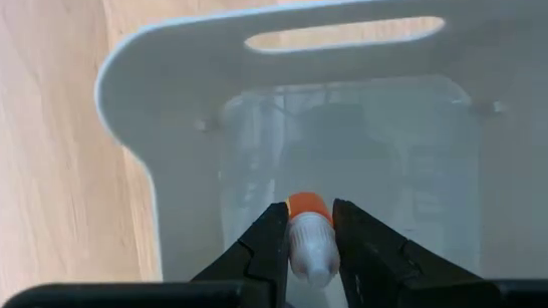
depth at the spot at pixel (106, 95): 9.0 cm
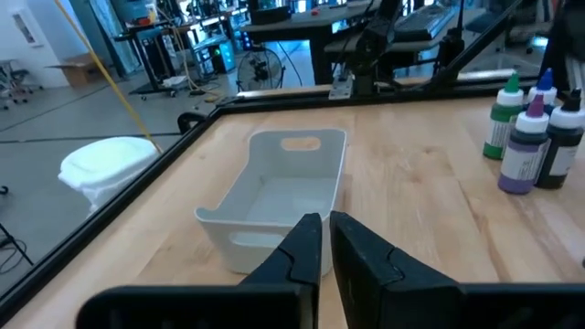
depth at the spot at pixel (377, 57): 63.5 cm
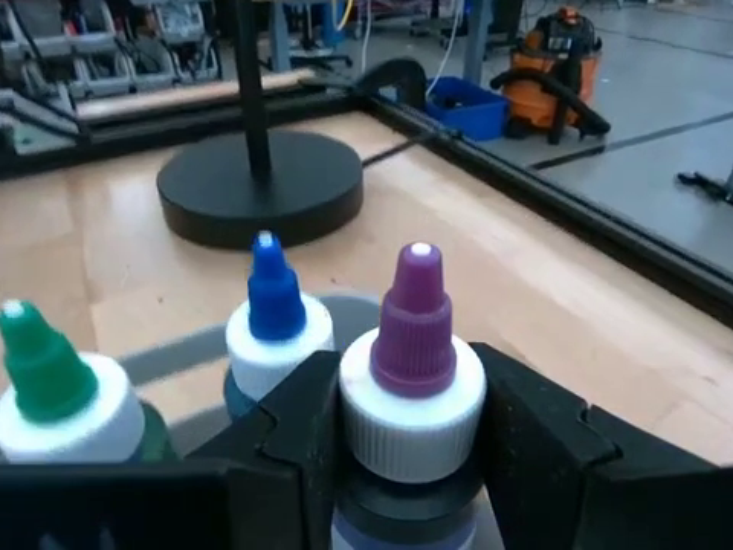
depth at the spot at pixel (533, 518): 7.4 cm
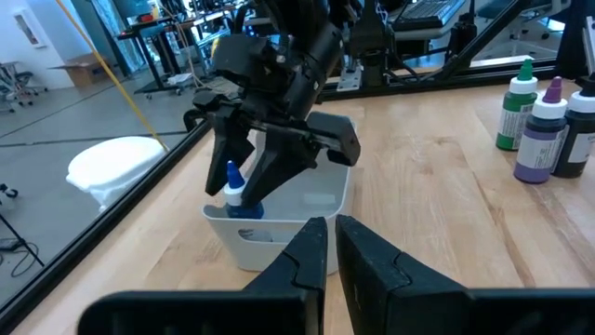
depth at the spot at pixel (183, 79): 406.4 cm
